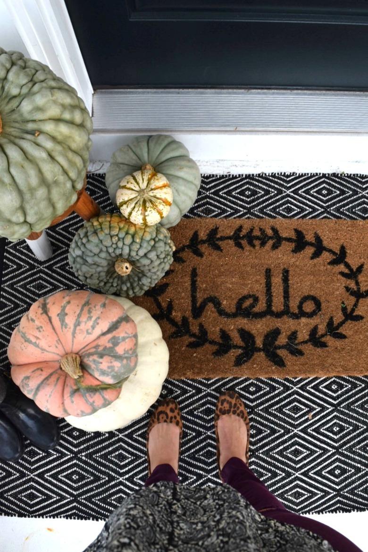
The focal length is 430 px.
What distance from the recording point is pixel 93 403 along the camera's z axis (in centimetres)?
114

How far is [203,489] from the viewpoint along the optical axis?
3.06 feet

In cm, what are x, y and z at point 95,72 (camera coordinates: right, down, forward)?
(-28, -64, 137)

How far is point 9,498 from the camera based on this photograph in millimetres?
1459

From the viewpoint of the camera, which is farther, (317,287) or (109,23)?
(317,287)

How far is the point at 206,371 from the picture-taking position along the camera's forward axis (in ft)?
4.92

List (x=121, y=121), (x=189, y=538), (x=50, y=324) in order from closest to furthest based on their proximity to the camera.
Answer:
1. (x=189, y=538)
2. (x=50, y=324)
3. (x=121, y=121)

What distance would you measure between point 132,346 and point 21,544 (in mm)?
874

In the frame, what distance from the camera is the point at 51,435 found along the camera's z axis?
1.41 meters

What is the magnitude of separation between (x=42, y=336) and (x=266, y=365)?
77 centimetres

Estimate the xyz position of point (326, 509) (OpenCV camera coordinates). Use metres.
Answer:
(0.48, 0.79, 1.45)

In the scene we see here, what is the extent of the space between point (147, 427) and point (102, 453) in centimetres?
18

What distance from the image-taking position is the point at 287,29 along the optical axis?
1201 mm

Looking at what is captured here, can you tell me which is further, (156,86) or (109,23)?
(156,86)

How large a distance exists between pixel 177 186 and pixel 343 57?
0.64 meters

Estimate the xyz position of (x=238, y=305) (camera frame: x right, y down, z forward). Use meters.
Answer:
(0.19, 0.10, 1.54)

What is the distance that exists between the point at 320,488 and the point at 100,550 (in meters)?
0.96

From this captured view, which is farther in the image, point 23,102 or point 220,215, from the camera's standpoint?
point 220,215

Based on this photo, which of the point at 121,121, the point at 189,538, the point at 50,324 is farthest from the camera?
the point at 121,121

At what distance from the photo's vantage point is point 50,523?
1446 mm

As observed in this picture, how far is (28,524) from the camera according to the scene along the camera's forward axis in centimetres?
145

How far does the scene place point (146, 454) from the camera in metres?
1.47

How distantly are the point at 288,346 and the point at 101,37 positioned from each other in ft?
3.75
